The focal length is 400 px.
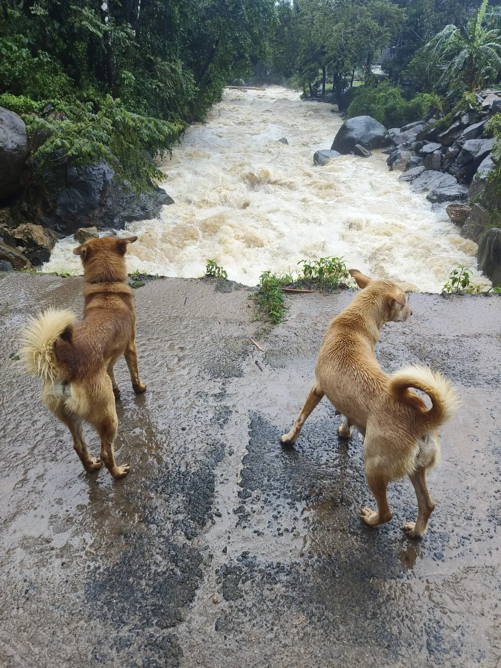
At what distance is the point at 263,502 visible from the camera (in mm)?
3076

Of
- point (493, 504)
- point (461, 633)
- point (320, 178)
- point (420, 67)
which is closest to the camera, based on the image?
point (461, 633)

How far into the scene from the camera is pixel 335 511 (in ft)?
9.87

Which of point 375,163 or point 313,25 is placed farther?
point 313,25

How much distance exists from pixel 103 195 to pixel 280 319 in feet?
22.8

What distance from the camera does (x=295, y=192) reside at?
1316cm

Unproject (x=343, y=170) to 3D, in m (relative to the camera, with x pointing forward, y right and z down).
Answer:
(15.56, 3.63, -6.40)

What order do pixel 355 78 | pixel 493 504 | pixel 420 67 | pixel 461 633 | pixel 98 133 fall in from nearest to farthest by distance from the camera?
pixel 461 633
pixel 493 504
pixel 98 133
pixel 420 67
pixel 355 78

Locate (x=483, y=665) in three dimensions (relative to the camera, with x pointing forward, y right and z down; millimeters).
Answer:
(2197, 1287, 1830)

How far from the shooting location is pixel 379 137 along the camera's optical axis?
18422 mm

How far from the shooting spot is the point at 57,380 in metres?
2.62

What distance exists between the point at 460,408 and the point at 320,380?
1.87 meters

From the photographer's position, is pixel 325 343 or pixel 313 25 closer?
pixel 325 343

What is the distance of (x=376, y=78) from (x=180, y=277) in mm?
24937

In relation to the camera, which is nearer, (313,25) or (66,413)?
(66,413)

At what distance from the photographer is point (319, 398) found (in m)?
3.33

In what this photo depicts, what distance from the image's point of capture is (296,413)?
3.96m

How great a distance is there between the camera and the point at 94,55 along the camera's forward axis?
13.3 meters

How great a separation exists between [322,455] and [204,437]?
3.52ft

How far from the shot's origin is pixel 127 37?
1347 cm

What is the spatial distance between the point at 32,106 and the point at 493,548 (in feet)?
38.7

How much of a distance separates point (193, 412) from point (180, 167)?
13236 millimetres

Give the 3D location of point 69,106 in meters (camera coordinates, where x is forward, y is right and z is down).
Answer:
(9.92, -4.52, -5.68)
